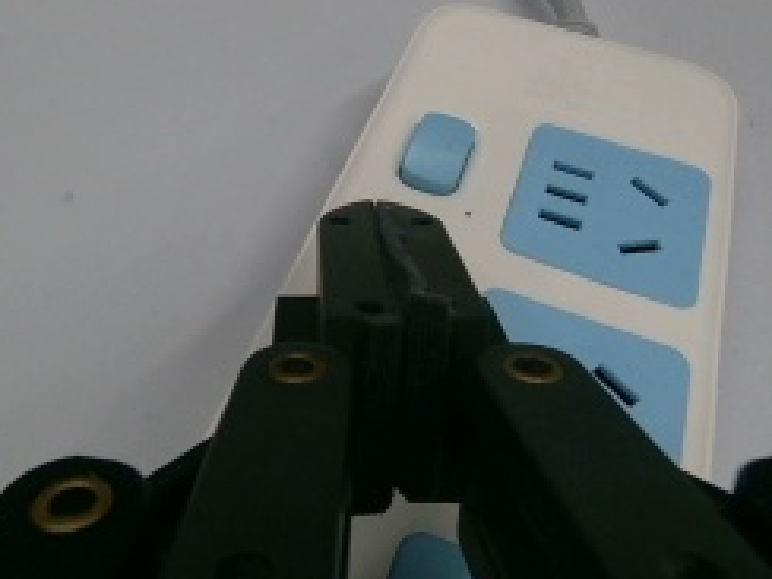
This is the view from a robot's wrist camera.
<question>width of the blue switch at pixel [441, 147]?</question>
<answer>1.1 centimetres.</answer>
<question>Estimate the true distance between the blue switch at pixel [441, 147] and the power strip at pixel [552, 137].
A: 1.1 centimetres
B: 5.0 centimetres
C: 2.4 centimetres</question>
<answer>C</answer>
